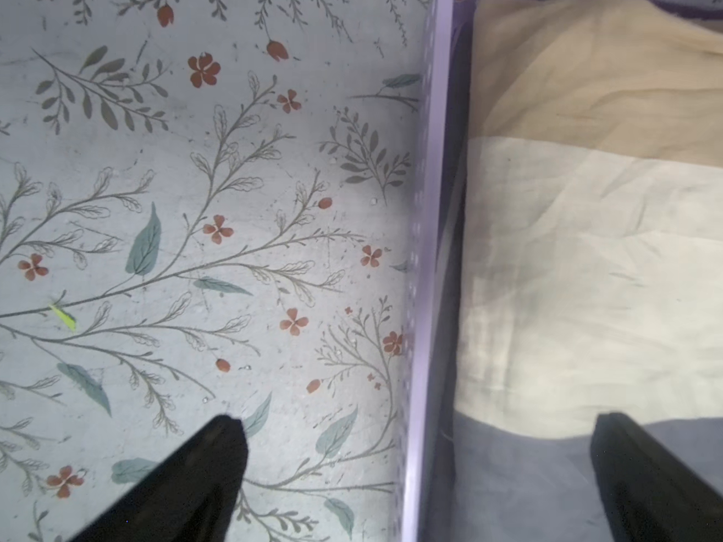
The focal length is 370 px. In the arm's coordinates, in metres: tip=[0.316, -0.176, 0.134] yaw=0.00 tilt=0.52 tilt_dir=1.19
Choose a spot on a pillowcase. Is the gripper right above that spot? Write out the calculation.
Pillowcase: pixel (687, 264)
Where the gripper would land: (370, 316)
Error right in the picture ≈ 0.114 m
Error up in the picture ≈ 0.034 m
Picture right, in the arm's axes = (cos(yaw), sin(yaw)) = (cos(0.00), sin(0.00)) = (1.000, 0.000)
Picture up, in the arm's axes = (-sin(yaw), cos(yaw)) = (0.000, 1.000)
Move = error right × picture right + error up × picture up = 0.114 × (1.000, 0.000) + 0.034 × (0.000, 1.000) = (0.114, 0.034) m
New position = tip + move = (0.316, -0.176) + (0.114, 0.034) = (0.430, -0.142) m
Length of the move = √(0.114² + 0.034²) = 0.119 m
Lined up (within 0.02 m)? 0.119 ≥ 0.02, so no
